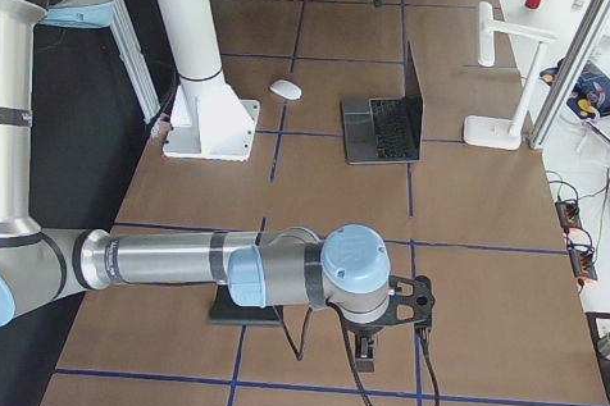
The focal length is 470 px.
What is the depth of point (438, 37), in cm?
180.0
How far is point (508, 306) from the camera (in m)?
1.133
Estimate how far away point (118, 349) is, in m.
1.071
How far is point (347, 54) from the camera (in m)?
1.730
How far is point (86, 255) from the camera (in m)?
0.708
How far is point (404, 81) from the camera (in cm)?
161.5
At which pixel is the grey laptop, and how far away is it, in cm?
(390, 128), 149.5 cm
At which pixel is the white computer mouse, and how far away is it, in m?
(288, 90), 1.570 m
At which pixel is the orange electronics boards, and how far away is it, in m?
(582, 258), 1.288 m
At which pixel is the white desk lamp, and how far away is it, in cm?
(478, 132), 145.4 cm
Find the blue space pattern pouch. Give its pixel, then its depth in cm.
(593, 94), 171.9 cm
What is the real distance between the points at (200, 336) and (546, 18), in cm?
201.1
